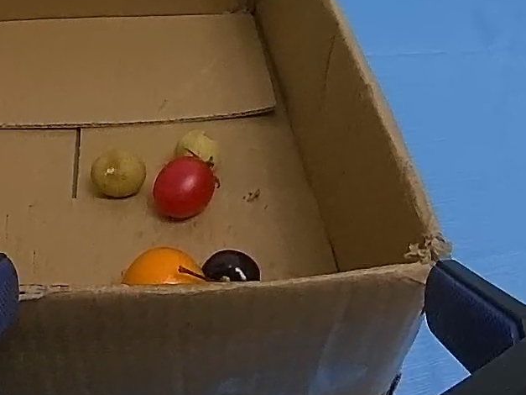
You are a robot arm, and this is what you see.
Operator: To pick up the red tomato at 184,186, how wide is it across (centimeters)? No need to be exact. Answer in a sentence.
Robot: The red tomato at 184,186 is roughly 3 centimeters across.
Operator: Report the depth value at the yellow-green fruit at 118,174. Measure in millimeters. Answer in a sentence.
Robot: From where the picture was taken, the yellow-green fruit at 118,174 is about 342 millimeters away.
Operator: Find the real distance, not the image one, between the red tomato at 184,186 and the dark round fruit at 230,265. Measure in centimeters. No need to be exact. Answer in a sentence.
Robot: The distance of the red tomato at 184,186 from the dark round fruit at 230,265 is about 6 centimeters.
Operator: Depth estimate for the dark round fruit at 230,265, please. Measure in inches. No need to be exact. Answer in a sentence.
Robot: The dark round fruit at 230,265 is at a depth of 11 inches.
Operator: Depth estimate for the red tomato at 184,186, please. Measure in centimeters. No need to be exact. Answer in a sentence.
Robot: Seen from the camera, the red tomato at 184,186 lies at a depth of 32 centimeters.
